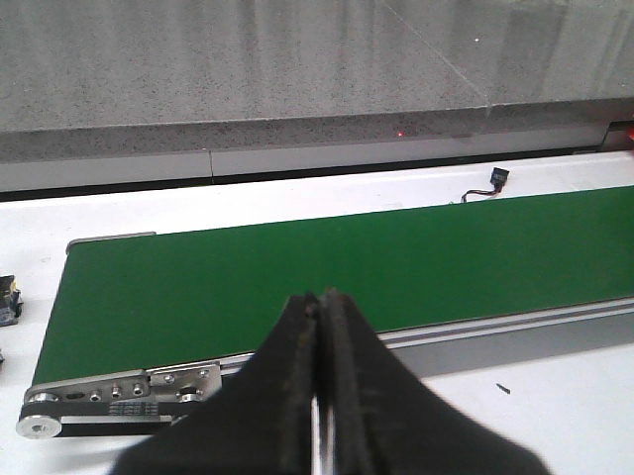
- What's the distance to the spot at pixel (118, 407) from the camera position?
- 34.0 centimeters
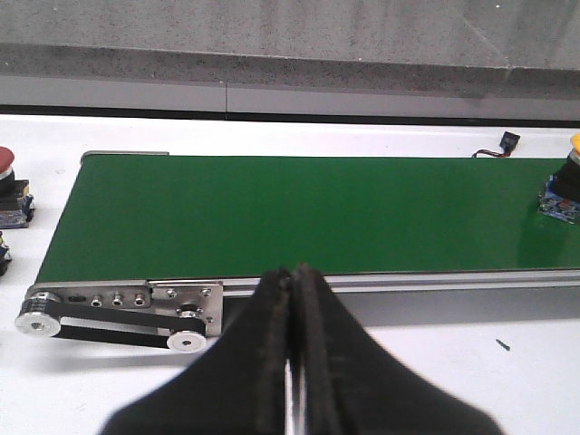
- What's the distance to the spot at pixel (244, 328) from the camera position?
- 8.3 centimeters
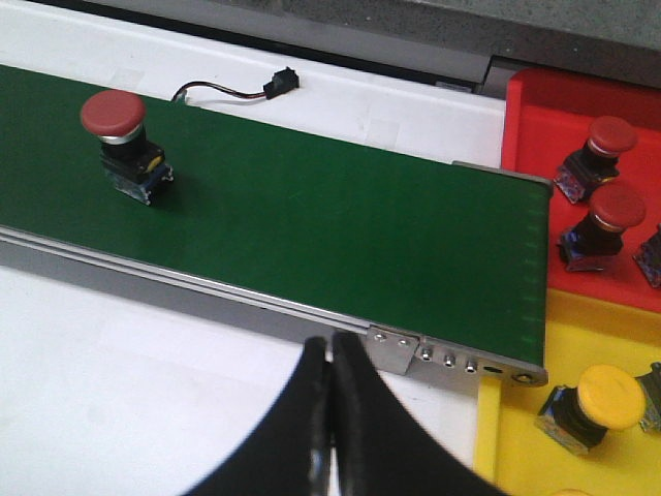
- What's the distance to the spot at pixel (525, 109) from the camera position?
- 53.4 centimeters
